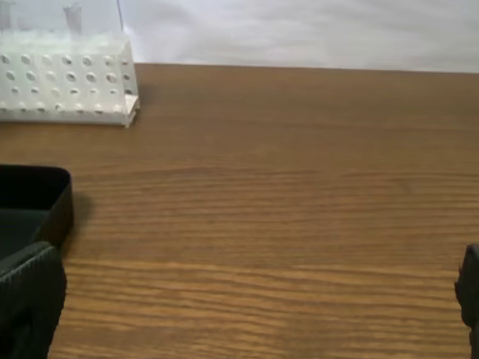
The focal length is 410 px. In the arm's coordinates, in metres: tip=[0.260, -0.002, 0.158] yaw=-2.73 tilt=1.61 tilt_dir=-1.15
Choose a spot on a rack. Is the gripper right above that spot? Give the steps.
Rack: pixel (49, 78)
Spot straight below the gripper: below the picture
Gap right in the picture ≈ -0.250 m
Gap up in the picture ≈ 0.325 m
Picture right, in the arm's axes = (cos(yaw), sin(yaw)) = (cos(-2.73), sin(-2.73)) = (-0.916, -0.400)
Picture up, in the arm's axes = (-sin(yaw), cos(yaw)) = (0.400, -0.916)
Move = gap right × picture right + gap up × picture up = -0.250 × (-0.916, -0.400) + 0.325 × (0.400, -0.916) = (0.359, -0.198) m
Goal = tip + move = (0.260, -0.002) + (0.359, -0.198) = (0.619, -0.200) m
Distance to move = √(0.359² + (-0.198)²) = 0.410 m
Lined up (within 0.02 m)? 0.410 ≥ 0.02, so no
